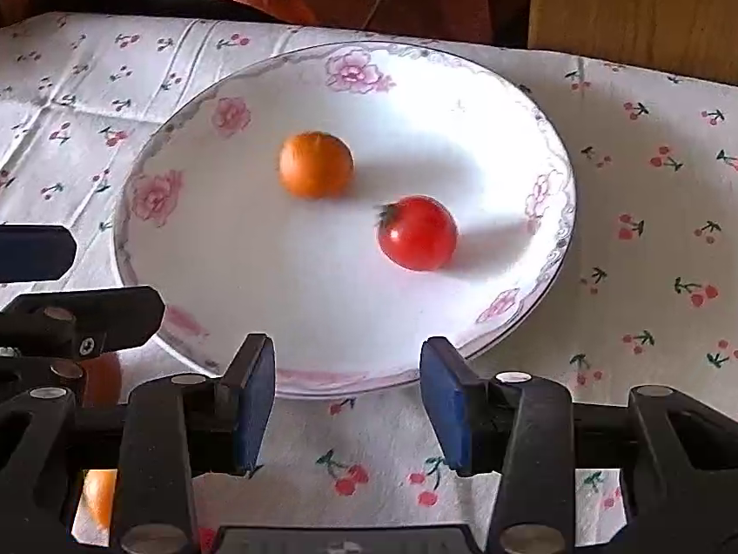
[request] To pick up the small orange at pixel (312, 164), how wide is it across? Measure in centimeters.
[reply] 3.2 centimeters
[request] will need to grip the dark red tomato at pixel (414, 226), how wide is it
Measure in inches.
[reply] 1.2 inches
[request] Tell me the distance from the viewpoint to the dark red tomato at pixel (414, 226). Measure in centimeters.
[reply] 24.0 centimeters
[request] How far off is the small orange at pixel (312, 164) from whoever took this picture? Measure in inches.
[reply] 10.7 inches
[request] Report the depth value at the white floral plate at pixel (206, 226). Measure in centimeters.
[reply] 27.5 centimeters
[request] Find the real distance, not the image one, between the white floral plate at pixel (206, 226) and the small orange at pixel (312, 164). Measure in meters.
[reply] 0.054 meters
